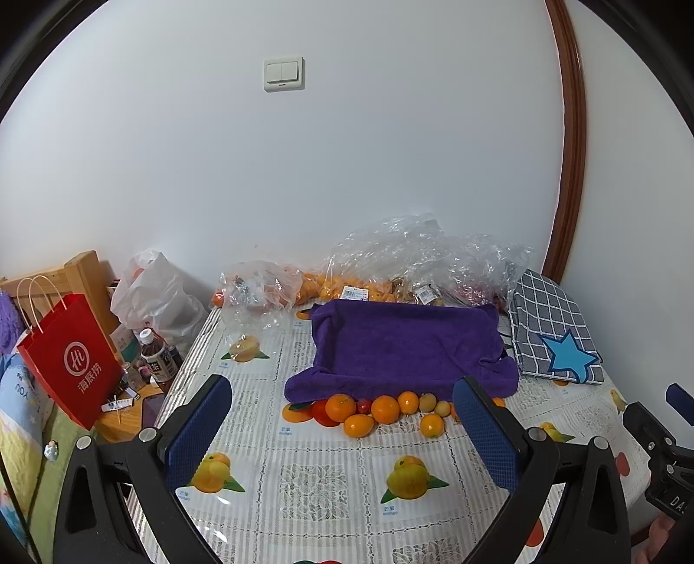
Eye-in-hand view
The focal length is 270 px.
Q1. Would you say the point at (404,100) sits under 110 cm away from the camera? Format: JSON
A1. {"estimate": true}

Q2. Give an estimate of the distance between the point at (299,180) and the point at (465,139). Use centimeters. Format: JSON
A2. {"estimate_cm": 41.3}

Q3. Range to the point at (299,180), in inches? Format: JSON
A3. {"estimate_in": 21.8}

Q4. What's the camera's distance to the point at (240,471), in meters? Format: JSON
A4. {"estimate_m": 0.263}

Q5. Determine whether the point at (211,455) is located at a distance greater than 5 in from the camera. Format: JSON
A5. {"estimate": true}

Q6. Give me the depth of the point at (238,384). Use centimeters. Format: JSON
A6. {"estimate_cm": 39.0}

